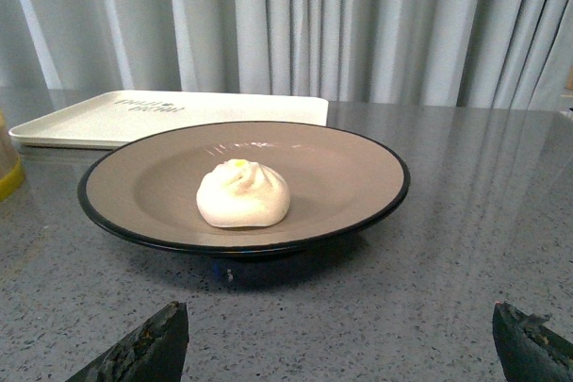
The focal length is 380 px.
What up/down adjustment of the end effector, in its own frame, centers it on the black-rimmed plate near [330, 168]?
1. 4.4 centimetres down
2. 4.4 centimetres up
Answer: 1. 4.4 centimetres down
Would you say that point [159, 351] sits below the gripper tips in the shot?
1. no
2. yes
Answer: 2. yes
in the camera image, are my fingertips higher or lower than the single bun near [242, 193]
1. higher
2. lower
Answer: 2. lower
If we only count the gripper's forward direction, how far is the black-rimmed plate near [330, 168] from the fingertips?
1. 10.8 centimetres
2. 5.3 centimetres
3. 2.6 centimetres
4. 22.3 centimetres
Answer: 4. 22.3 centimetres
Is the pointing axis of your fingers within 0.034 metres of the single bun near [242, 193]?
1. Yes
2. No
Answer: 2. No
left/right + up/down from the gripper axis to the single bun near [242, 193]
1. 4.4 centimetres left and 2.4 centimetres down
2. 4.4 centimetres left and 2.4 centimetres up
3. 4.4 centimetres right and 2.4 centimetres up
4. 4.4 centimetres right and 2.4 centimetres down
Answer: 1. 4.4 centimetres left and 2.4 centimetres down
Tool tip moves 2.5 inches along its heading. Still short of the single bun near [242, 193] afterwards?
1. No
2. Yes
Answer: 2. Yes
